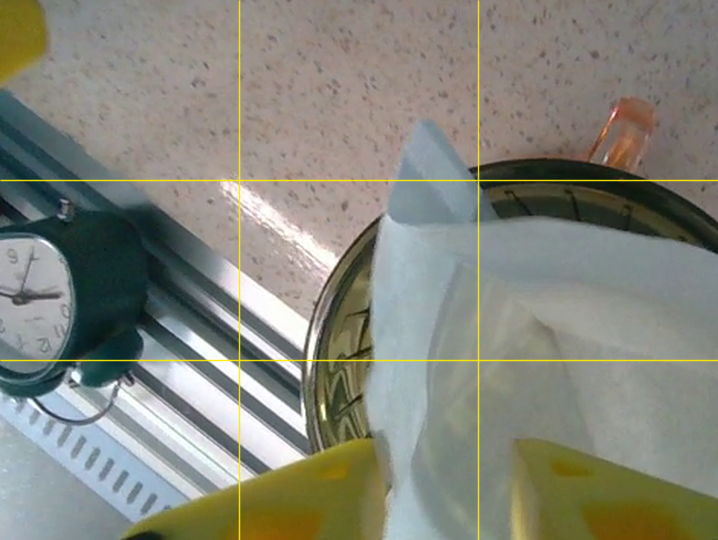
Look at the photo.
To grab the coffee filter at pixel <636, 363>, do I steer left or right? right
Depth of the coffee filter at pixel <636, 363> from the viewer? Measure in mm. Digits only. 118
